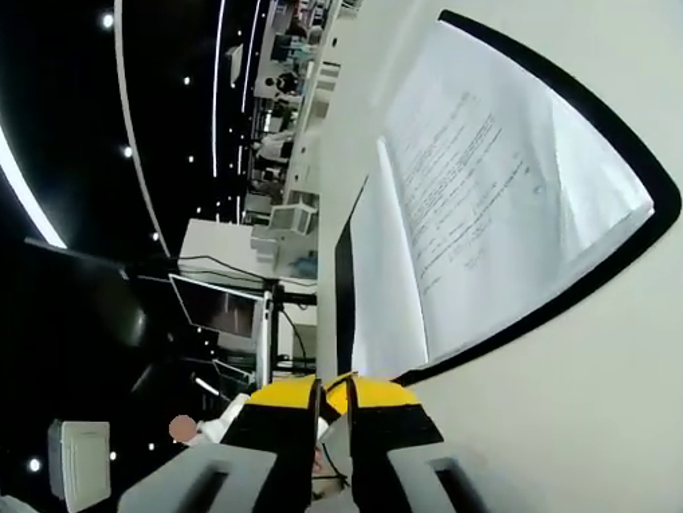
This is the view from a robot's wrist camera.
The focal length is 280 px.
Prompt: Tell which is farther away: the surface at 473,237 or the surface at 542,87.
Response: surface at 473,237

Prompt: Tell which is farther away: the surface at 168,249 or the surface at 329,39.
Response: surface at 168,249

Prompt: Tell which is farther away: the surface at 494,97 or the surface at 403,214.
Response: surface at 403,214

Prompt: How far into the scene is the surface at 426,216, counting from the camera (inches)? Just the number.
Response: 9.4

